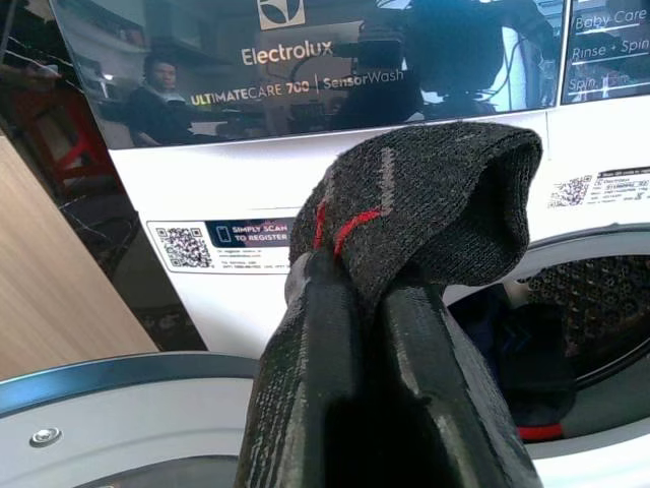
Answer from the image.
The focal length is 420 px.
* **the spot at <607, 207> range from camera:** 27.3 cm
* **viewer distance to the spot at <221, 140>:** 21.8 cm
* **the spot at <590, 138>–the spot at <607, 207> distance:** 6.9 cm
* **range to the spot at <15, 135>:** 32.8 cm
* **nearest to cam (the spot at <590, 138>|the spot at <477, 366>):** the spot at <477, 366>
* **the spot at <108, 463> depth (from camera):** 20.7 cm
